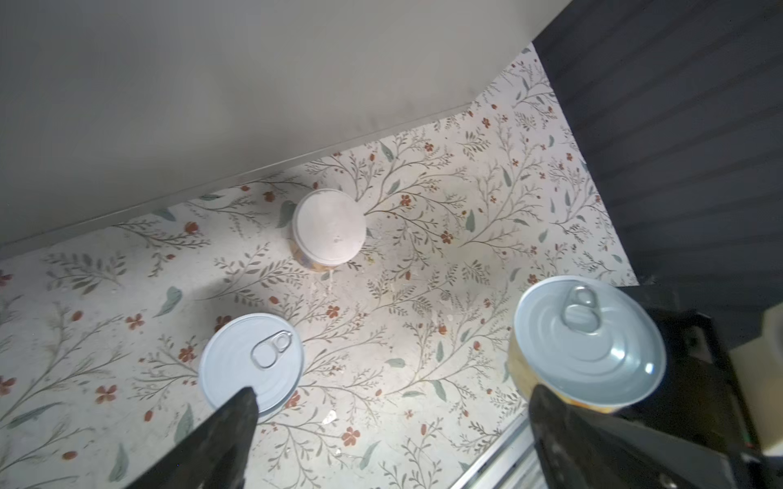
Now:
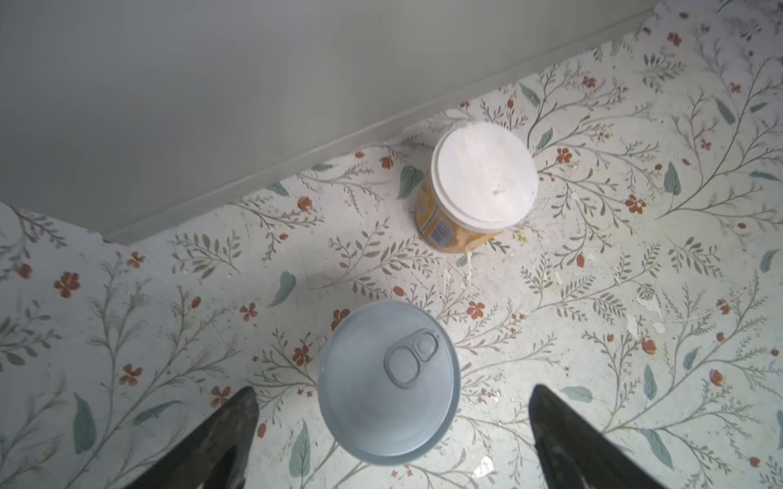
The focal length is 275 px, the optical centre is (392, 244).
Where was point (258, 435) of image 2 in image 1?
[145, 420]
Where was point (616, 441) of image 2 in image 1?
[415, 389]
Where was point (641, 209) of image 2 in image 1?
[450, 241]
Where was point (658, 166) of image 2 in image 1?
[464, 212]
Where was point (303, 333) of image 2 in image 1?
[189, 337]
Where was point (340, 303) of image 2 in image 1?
[223, 311]
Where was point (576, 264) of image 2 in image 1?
[405, 277]
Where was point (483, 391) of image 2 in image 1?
[333, 367]
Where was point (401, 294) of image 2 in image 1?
[276, 302]
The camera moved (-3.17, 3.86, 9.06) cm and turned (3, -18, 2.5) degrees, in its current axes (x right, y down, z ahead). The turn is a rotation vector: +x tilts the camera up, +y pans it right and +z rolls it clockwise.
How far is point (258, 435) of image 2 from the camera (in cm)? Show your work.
Same point in image 1: (145, 420)
Lens distortion: small, but non-square pixels can throw off triangulation
Depth ≈ 18.6 cm
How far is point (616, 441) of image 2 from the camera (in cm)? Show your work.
Same point in image 1: (415, 389)
Lens distortion: small, but non-square pixels can throw off triangulation
Depth ≈ 20.3 cm
